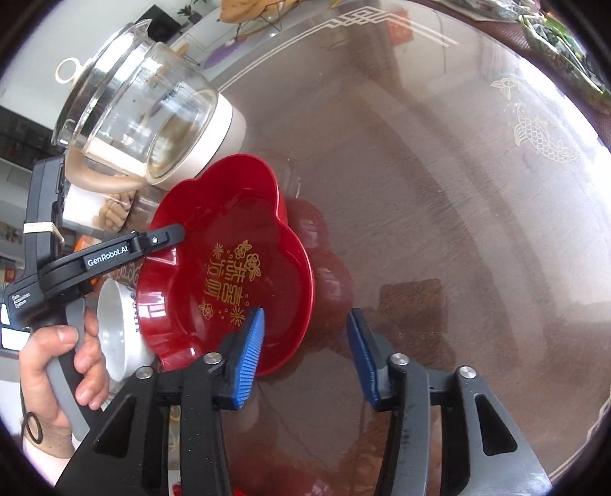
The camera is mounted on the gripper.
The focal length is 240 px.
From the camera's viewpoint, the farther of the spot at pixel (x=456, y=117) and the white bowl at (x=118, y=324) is the white bowl at (x=118, y=324).
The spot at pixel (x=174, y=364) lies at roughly 5.9 inches from the camera.
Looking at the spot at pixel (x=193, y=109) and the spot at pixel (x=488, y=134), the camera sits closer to the spot at pixel (x=488, y=134).
